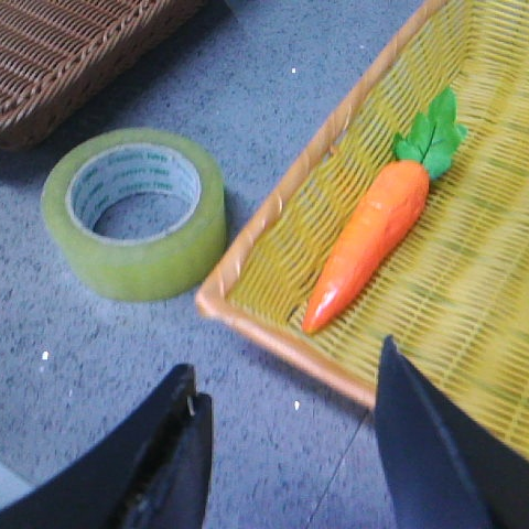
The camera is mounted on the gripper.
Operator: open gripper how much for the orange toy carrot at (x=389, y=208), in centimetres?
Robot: 3.7 cm.
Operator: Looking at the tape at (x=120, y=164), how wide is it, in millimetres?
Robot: 107 mm.
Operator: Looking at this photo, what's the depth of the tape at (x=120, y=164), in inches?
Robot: 14.6 in.
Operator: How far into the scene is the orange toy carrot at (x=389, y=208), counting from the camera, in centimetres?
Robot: 34.3 cm.
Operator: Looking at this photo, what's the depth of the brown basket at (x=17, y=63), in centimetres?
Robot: 45.0 cm.
